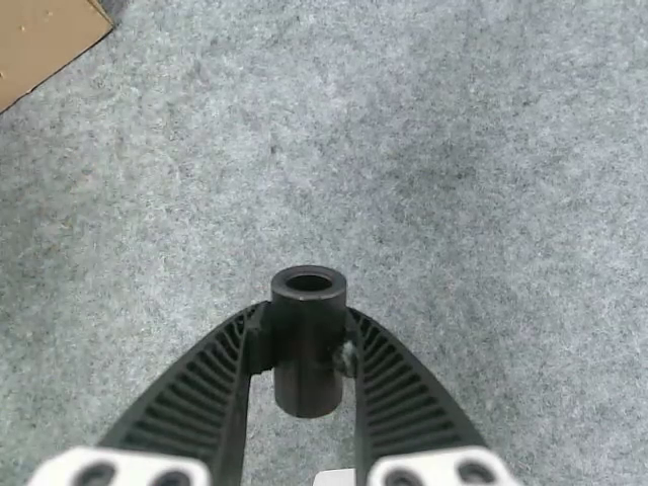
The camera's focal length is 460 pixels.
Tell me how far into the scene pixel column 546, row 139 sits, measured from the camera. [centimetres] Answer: 25.8cm
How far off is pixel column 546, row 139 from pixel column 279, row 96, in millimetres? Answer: 155mm
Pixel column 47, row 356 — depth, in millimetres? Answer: 265mm
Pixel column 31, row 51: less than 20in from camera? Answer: yes
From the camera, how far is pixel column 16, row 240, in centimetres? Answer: 27.6cm
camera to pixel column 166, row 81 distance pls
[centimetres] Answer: 28.1cm
